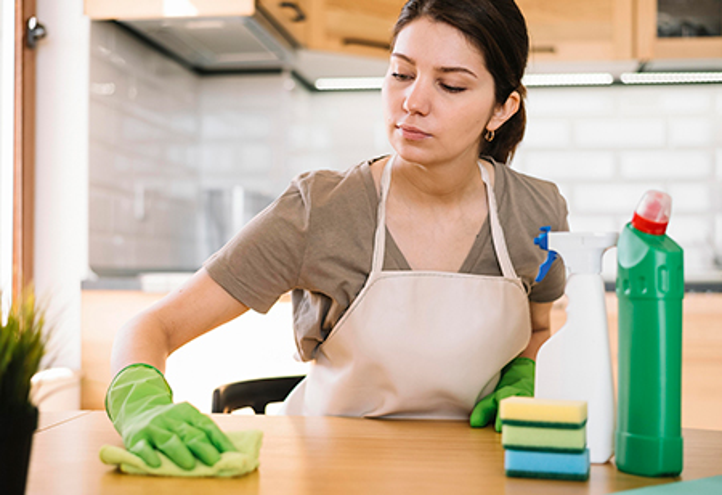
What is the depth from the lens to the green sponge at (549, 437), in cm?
72.8
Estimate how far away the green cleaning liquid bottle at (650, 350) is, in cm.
72.6
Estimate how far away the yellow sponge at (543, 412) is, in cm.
71.6
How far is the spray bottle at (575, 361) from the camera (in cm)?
78.6
